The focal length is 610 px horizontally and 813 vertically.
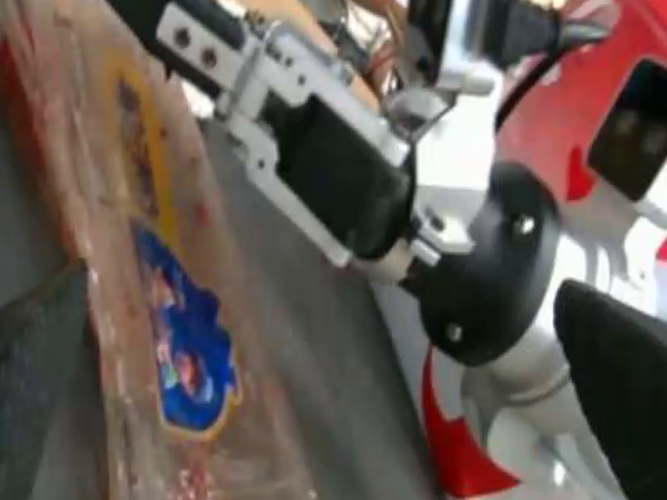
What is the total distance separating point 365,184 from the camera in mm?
192

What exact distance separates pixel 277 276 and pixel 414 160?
0.594 ft

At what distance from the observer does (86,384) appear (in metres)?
0.213

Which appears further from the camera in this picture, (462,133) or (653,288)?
(653,288)

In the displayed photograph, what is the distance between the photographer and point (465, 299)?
0.229 meters

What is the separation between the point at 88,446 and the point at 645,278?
0.712 feet

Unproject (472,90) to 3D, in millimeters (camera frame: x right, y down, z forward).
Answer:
(45, -39, 208)

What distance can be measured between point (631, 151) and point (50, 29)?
0.747 feet

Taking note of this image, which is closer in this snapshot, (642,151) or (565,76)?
(642,151)

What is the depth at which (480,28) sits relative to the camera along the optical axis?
7.98 inches

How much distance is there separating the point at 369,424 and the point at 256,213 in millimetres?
123

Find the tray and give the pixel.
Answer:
[172, 334]

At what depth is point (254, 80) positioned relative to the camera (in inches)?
7.53

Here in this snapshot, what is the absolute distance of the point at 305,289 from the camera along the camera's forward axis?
0.394 m

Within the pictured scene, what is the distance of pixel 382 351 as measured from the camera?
46.3 cm

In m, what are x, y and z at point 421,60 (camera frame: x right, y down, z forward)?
(0.029, -0.048, 0.214)

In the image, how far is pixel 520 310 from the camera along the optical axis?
227 millimetres

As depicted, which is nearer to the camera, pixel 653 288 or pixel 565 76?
pixel 653 288
